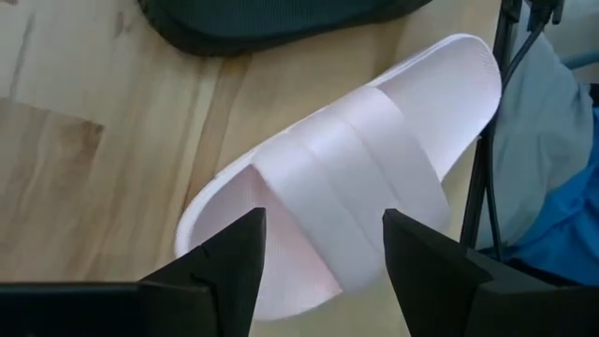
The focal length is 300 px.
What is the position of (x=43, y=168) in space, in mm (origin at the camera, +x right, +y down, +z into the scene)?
(-117, -1, 136)

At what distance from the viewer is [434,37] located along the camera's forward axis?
24.9 centimetres

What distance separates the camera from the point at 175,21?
0.138 meters

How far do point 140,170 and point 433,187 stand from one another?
15.0 centimetres

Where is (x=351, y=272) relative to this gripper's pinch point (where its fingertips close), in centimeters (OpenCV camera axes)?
(1.5, 3.2, 4.2)

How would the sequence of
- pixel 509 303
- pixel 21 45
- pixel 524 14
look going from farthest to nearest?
1. pixel 524 14
2. pixel 21 45
3. pixel 509 303

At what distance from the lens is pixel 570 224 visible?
1.967ft

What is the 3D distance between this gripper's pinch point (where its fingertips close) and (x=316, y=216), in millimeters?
32

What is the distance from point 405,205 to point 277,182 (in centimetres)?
6.7

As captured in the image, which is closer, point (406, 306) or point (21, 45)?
point (406, 306)

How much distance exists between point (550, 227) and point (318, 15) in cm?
70.8

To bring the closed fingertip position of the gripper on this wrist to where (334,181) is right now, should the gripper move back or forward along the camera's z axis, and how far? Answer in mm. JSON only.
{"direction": "forward", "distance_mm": 33}

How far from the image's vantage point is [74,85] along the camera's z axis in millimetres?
141

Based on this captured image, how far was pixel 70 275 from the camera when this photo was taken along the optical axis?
0.464ft

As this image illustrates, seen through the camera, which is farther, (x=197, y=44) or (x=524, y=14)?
(x=524, y=14)

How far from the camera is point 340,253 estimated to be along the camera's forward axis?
14.8 centimetres

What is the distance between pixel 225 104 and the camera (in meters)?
0.172

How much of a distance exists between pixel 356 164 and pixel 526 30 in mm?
281

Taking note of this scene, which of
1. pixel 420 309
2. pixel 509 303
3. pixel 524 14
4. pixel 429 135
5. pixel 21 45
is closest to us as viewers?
pixel 509 303

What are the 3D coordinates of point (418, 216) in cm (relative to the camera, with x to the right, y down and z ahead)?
(6.1, 2.3, 15.6)

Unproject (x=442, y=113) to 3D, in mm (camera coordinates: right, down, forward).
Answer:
(102, -42, 219)

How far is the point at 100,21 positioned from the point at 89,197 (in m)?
0.085

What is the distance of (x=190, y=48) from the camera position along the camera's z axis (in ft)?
0.495

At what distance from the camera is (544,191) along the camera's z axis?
605 millimetres

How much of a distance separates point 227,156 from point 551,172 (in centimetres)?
69.0

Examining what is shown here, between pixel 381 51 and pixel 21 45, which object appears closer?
pixel 21 45

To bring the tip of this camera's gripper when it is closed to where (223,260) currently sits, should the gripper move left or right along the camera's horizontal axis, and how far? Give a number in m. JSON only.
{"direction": "left", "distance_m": 0.027}
